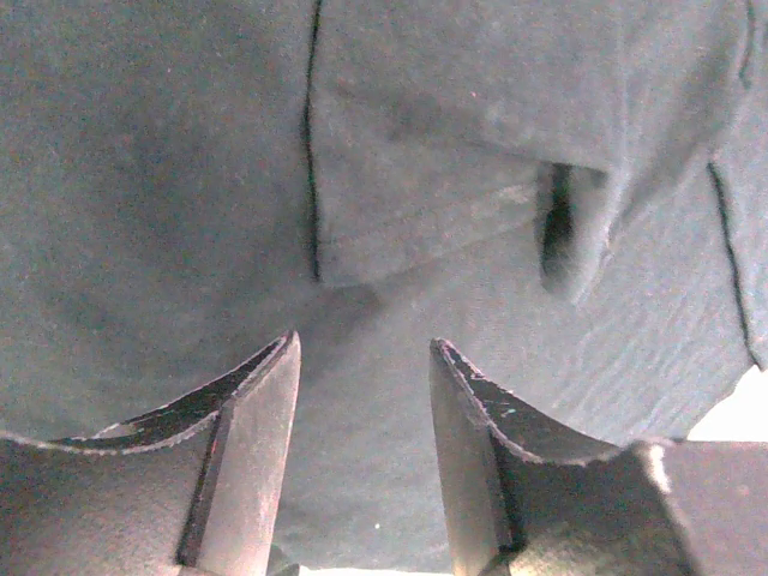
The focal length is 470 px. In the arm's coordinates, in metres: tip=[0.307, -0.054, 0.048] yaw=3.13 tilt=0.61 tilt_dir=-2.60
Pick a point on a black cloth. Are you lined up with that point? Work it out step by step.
Black cloth: at (529, 195)
Spot straight below the gripper: (320, 295)
Offset right in the image ≈ 0.094 m
Offset up in the image ≈ 0.023 m
Image right, in the arm's axes = (cos(yaw), sin(yaw)) = (cos(3.13), sin(3.13)) = (-1.000, 0.012)
Image up, in the arm's axes = (-sin(yaw), cos(yaw)) = (-0.012, -1.000)
Move = offset right × image right + offset up × image up = 0.094 × (-1.000, 0.012) + 0.023 × (-0.012, -1.000) = (-0.094, -0.022) m
Goal = tip + move = (0.307, -0.054) + (-0.094, -0.022) = (0.213, -0.076) m
Distance to move = √((-0.094)² + (-0.022)²) = 0.097 m
Lined up (within 0.02 m)? 0.097 ≥ 0.02, so no
